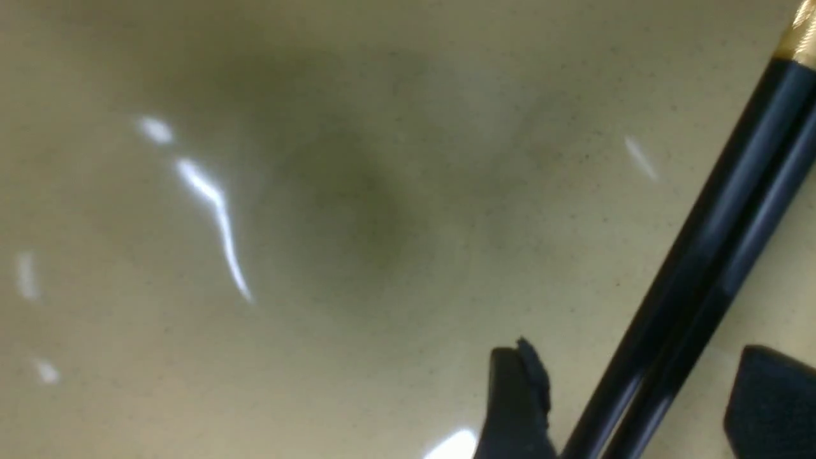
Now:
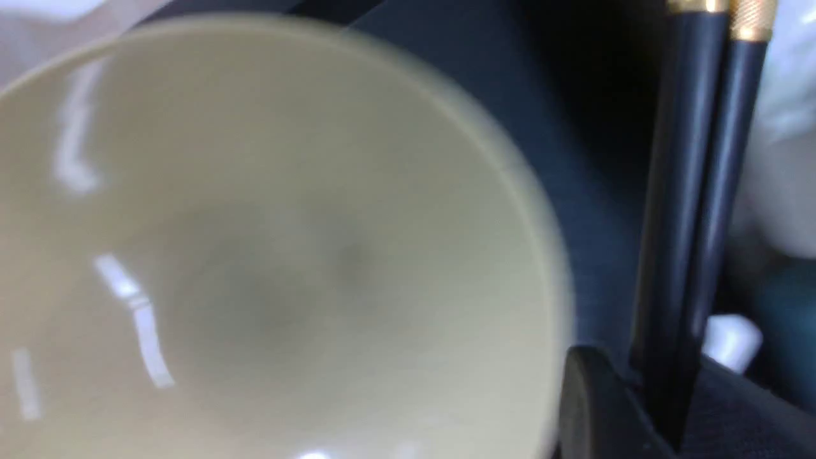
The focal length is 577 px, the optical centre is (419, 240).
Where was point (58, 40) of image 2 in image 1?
out of view
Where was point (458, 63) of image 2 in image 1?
out of view
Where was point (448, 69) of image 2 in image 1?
out of view
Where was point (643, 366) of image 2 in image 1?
on the gripper
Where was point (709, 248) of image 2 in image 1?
on the gripper
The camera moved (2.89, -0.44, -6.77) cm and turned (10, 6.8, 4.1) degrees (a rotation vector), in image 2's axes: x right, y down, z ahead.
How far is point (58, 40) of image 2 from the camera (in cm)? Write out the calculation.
In image 1: out of view, so can't triangulate
Depth ≈ 22.6 cm
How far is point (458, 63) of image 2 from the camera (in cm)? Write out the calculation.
In image 1: out of view, so can't triangulate
Depth ≈ 25.9 cm
